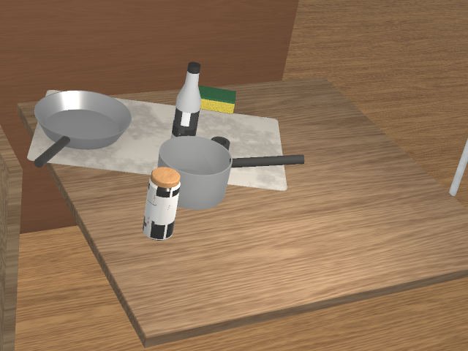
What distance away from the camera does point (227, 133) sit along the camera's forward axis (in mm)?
2411

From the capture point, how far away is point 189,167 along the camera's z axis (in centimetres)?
222.6

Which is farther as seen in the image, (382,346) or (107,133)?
(382,346)

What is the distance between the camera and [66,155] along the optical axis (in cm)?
219.9

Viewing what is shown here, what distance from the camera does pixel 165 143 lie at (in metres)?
2.141

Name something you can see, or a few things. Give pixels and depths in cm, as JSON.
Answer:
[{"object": "pot", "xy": [208, 162], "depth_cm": 220.9}, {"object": "pan", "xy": [80, 121], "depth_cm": 233.1}]

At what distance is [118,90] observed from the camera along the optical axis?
9.101 ft

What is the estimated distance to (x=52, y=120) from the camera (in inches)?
91.12

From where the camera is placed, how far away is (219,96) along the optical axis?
2495 millimetres

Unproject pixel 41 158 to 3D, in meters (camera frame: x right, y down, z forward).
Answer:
(-0.426, -0.038, 2.036)

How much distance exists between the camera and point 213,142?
85.71 inches

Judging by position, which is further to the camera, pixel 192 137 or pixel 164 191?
pixel 192 137

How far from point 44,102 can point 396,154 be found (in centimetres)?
93.3

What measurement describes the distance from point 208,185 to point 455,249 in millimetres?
597

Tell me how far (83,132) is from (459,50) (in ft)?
9.674

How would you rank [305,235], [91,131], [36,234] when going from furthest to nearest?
[36,234] → [91,131] → [305,235]

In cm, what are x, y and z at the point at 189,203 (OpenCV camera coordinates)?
(-10.0, 6.4, 208.6)

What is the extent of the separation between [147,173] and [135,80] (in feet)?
2.171
